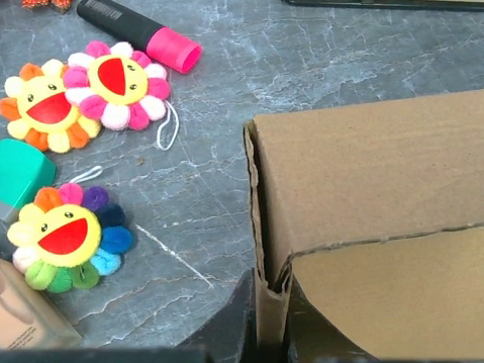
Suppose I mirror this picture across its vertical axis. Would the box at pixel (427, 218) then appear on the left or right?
left
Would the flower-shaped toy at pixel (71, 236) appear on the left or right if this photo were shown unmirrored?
left
